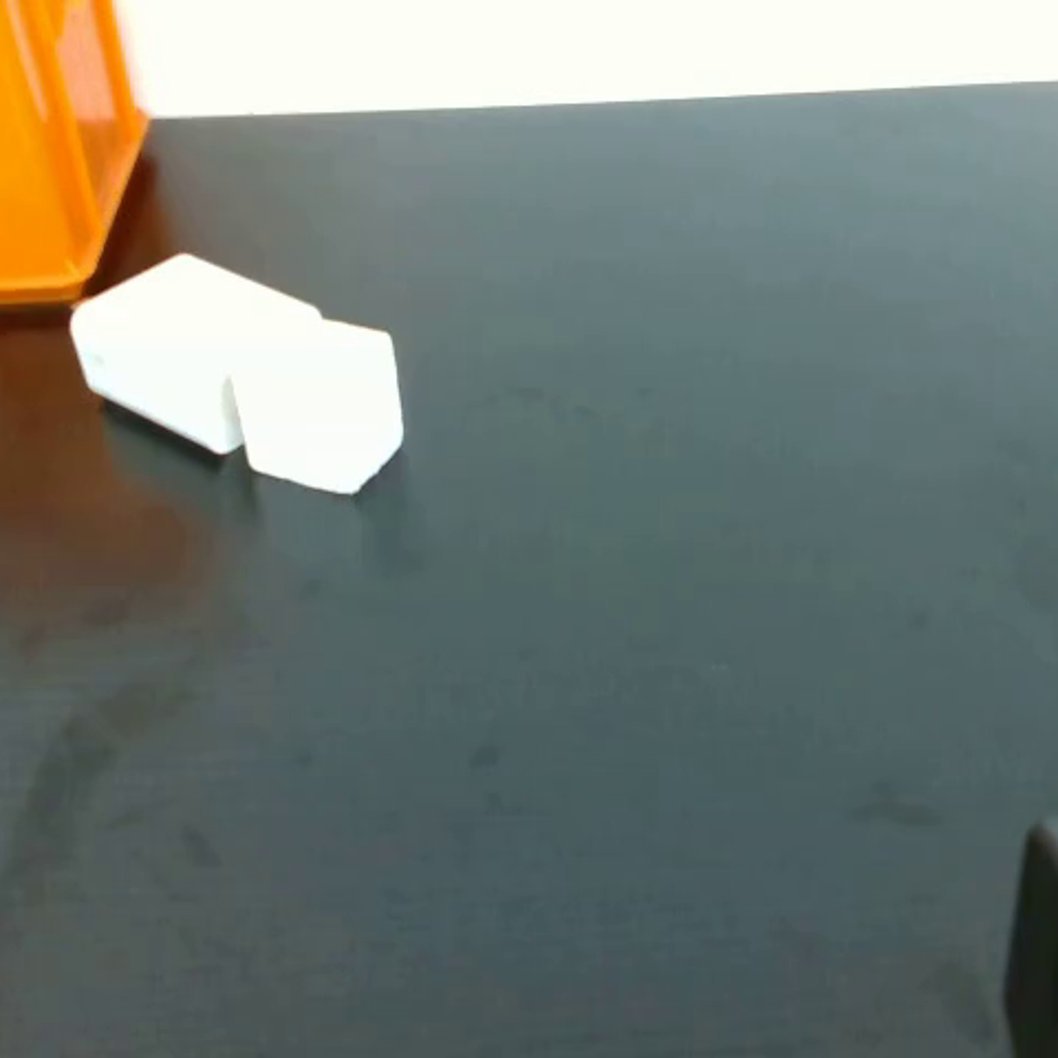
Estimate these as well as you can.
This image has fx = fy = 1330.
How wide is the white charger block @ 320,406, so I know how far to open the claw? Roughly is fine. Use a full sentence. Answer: From the image, the width of the white charger block @ 320,406 is estimated at 4 centimetres.
